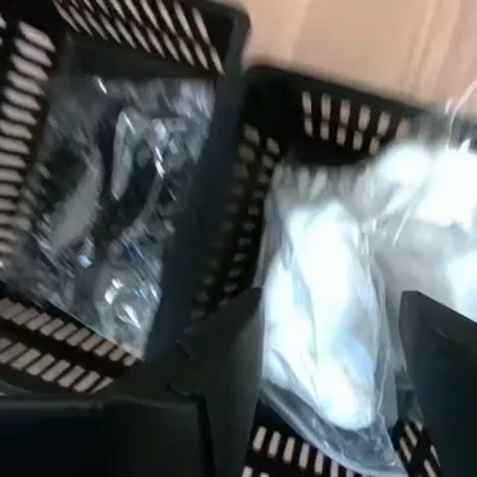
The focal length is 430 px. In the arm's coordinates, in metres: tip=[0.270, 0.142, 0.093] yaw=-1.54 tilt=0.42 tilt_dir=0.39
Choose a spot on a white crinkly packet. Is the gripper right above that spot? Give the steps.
White crinkly packet: at (325, 310)
Going straight down, the gripper lands at: (336, 310)
Gap right in the image ≈ -0.003 m
Gap up in the image ≈ 0.000 m
Image right, in the arm's axes = (cos(yaw), sin(yaw)) = (cos(-1.54), sin(-1.54)) = (0.031, -1.000)
Image up, in the arm's axes = (-sin(yaw), cos(yaw)) = (1.000, 0.031)
Move = gap right · image right + gap up · image up = -0.003 · (0.031, -1.000) + 0.000 · (1.000, 0.031) = (0.000, 0.003) m
Target = tip + move = (0.270, 0.142) + (0.000, 0.003) = (0.270, 0.145) m
Length of the move = √(0.000² + 0.003²) = 0.003 m
Lined up (within 0.02 m)? 0.003 < 0.02, so yes
